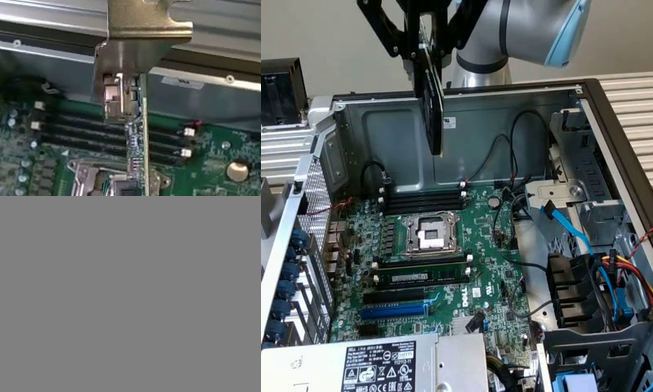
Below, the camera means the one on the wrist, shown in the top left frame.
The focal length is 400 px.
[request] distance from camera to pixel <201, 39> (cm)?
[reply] 45.6cm
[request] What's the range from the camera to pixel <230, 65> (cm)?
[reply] 26.2cm
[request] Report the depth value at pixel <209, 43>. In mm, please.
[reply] 455mm
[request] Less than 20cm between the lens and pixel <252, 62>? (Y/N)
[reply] N
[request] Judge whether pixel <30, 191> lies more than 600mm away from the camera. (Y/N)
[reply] N
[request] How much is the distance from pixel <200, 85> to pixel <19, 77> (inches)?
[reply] 6.4in
